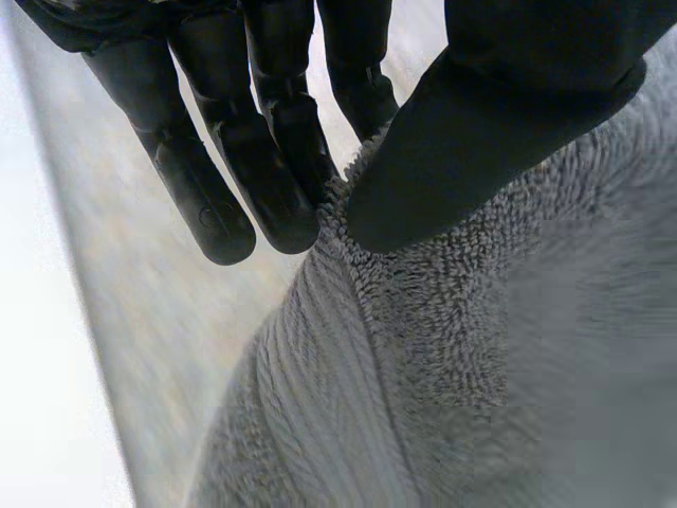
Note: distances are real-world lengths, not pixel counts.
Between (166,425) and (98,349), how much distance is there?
0.484ft

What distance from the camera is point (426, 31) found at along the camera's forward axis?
0.67 meters

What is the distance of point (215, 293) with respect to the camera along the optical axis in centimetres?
59.5

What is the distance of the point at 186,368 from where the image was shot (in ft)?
1.89

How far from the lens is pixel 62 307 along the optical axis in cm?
59.8

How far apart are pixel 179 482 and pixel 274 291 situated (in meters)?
0.28

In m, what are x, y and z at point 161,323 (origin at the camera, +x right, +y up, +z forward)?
(-0.254, -0.094, 0.590)

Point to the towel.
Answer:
(444,349)

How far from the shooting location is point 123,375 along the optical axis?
1.892 feet

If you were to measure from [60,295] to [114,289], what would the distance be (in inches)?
3.13

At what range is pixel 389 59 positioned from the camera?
0.66 meters

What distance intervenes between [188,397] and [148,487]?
0.404 feet

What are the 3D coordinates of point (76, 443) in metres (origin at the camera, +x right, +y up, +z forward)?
(-0.345, -0.245, 0.541)

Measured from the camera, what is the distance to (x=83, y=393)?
1.849 feet

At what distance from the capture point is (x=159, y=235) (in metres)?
0.62
